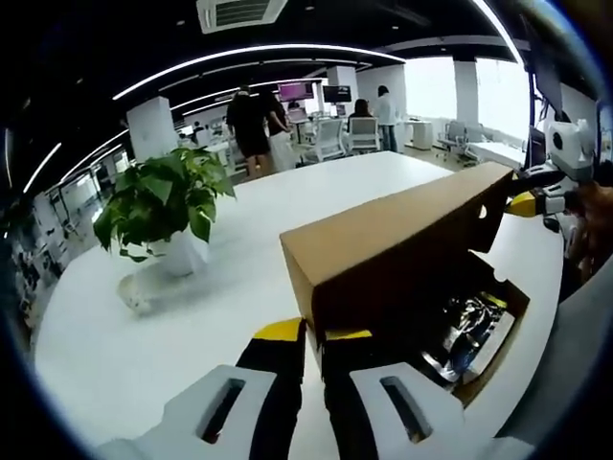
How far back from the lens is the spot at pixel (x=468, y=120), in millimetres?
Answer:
Somewhere near 3183 millimetres.
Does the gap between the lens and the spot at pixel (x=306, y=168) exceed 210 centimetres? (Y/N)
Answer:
N
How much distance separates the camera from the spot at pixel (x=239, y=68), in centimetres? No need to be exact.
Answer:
Its depth is about 378 centimetres.
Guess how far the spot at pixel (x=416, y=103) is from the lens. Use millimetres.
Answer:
The depth is 4254 millimetres.
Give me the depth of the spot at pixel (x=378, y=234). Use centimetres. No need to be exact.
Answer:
Roughly 9 centimetres.
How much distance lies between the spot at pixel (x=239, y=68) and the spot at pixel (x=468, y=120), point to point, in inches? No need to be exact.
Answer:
The distance is about 229 inches.
